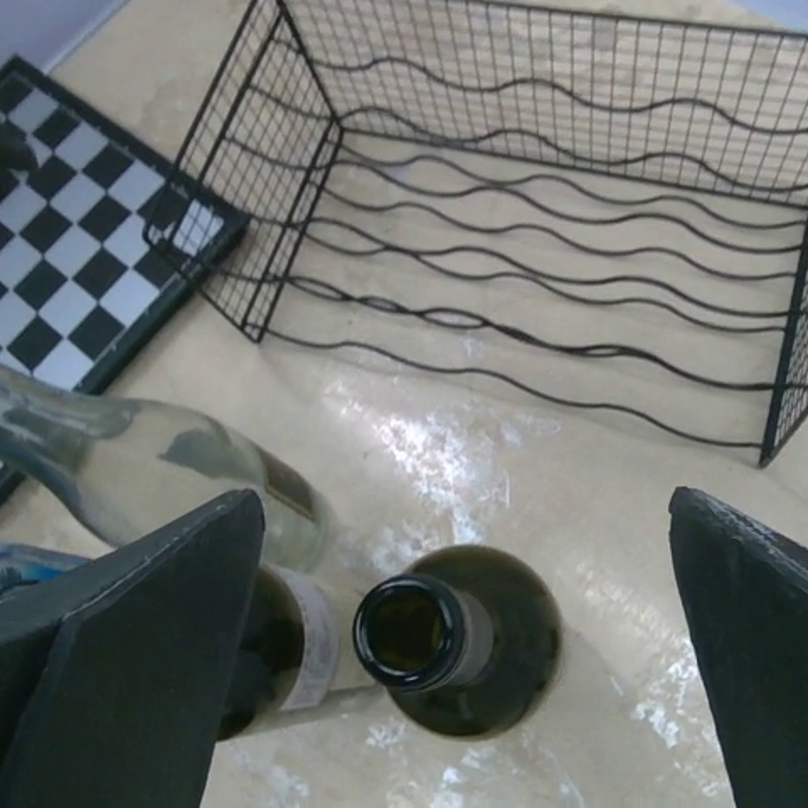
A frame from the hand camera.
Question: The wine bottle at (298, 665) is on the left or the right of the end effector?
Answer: Left.

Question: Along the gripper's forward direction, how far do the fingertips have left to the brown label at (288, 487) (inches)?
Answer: ~7.0 in.

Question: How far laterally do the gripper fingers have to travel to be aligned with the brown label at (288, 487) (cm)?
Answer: 10.1 cm to the left.

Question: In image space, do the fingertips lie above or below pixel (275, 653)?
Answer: Above.

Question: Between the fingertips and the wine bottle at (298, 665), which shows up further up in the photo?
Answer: The fingertips.

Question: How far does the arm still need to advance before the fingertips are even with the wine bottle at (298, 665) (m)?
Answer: ~0.044 m.

